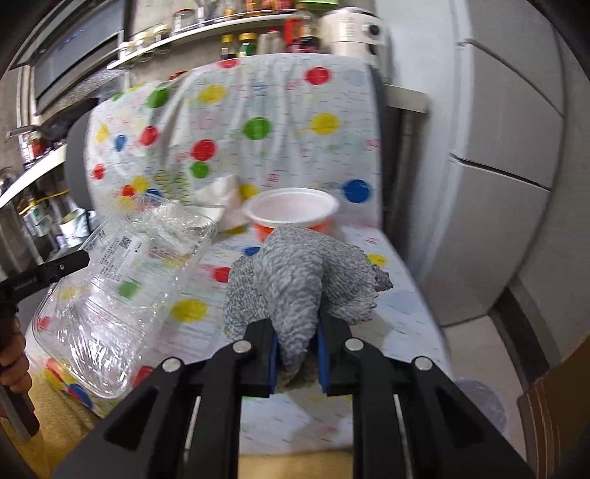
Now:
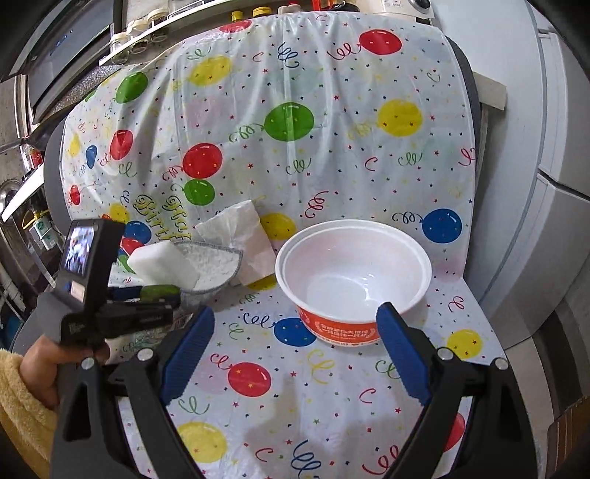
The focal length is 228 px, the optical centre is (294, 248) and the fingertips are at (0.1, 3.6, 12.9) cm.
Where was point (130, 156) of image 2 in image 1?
[155, 143]
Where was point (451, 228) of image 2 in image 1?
[363, 193]
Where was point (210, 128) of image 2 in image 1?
[211, 130]
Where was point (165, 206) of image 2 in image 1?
[175, 179]
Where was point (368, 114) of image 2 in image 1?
[305, 123]
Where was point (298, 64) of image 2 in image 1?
[265, 93]
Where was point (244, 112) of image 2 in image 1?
[231, 121]
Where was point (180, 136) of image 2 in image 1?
[191, 134]
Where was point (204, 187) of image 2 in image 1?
[203, 166]
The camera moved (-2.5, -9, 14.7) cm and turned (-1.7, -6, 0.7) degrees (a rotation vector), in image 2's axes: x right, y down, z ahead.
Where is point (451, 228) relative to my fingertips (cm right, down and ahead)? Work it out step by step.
Match in image 1: (363, 193)
Lens distortion: too large to triangulate
Estimated depth ≈ 22.8 cm
Right of the camera ≈ 19.0 cm
Down from the camera ≈ -2.4 cm
Offset = (right, down, depth) - fingertips = (19.0, -2.4, 22.8) - (0.1, 3.6, 12.9) = (18.9, -6.0, 9.9) cm
If I closed now, would that point be between the fingertips? no
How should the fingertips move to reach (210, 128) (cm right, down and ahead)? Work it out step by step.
Match in image 1: (211, 130)
Lens distortion: too large to triangulate
Estimated depth ≈ 21.1 cm
Right of the camera ≈ -9.1 cm
Down from the camera ≈ -13.0 cm
Offset = (right, down, depth) - fingertips = (-9.1, -13.0, 21.1) - (0.1, 3.6, 12.9) = (-9.2, -16.6, 8.2) cm
If I closed now, would that point be between the fingertips? no
